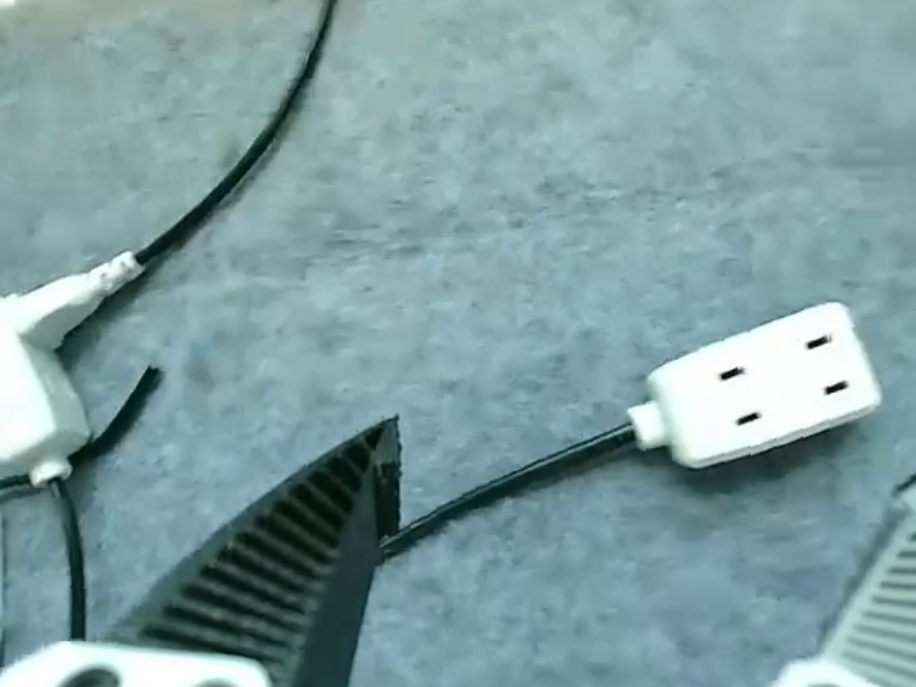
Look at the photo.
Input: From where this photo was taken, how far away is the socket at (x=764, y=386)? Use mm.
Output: 183 mm
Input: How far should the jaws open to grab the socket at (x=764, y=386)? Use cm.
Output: 2.8 cm
